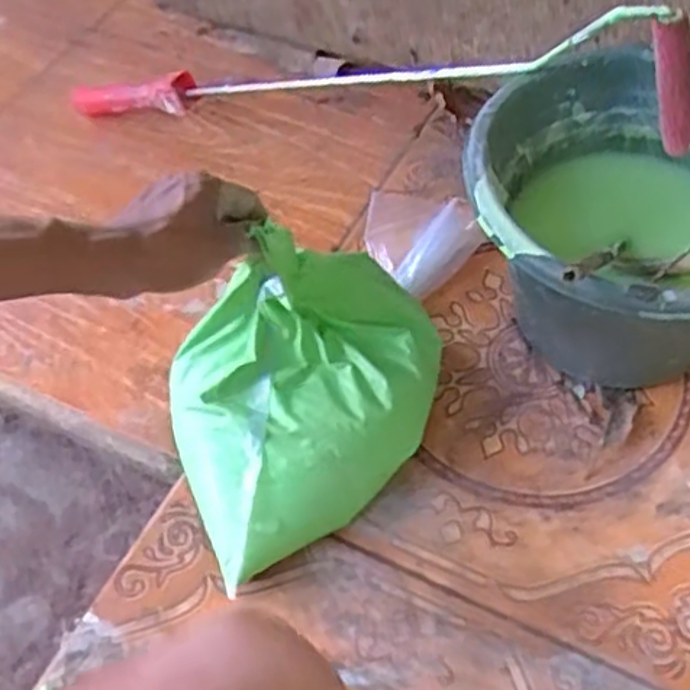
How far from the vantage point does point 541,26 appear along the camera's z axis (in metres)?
0.71

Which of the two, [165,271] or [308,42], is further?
[308,42]

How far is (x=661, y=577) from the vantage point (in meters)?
0.58

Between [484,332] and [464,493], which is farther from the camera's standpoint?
[484,332]

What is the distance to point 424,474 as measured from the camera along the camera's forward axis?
642mm

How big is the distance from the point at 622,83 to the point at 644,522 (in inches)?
13.15

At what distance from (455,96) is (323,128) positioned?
0.14 metres

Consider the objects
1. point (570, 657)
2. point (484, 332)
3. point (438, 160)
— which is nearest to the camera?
point (570, 657)

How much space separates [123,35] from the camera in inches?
39.09

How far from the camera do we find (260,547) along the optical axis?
59.4cm

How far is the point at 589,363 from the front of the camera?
0.66 meters

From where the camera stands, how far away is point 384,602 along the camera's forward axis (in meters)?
0.59

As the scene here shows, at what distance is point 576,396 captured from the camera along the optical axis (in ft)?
2.18

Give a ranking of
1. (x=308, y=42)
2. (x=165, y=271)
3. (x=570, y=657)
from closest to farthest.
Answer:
(x=165, y=271) → (x=570, y=657) → (x=308, y=42)

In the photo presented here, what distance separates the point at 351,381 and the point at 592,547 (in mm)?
205

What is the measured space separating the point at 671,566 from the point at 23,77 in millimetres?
804

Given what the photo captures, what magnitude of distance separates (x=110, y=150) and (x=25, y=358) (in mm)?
252

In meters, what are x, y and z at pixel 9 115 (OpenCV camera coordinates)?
(-0.344, -0.236, 0.912)

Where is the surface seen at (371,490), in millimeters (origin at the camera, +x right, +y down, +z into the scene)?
(19, 104, 618)

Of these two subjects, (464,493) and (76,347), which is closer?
(464,493)

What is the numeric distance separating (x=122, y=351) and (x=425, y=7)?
40.2cm

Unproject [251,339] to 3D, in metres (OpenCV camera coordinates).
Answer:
(-0.066, -0.004, 0.625)

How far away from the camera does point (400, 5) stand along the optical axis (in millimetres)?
787
